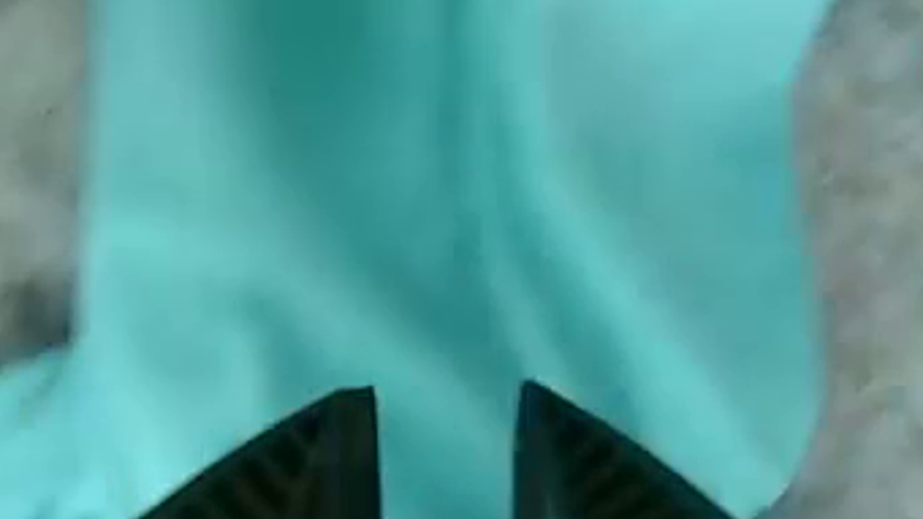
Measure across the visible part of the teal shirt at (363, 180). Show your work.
True size: about 12.1 cm
Edges: (87, 146), (801, 236)
Size in pixels = sqrt((801 - 87)^2 + (236 - 146)^2) = 720 px
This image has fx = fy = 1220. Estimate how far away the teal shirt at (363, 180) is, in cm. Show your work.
Distance from the camera = focal length * true size / size in pixels = 1220 * 12.1 / 720 = 20.5 cm
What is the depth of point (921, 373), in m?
0.209
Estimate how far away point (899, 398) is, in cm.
21.0
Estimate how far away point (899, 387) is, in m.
0.210
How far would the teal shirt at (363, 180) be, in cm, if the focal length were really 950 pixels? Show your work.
Distance from the camera = focal length * true size / size in pixels = 950 * 12.1 / 720 = 16.0 cm
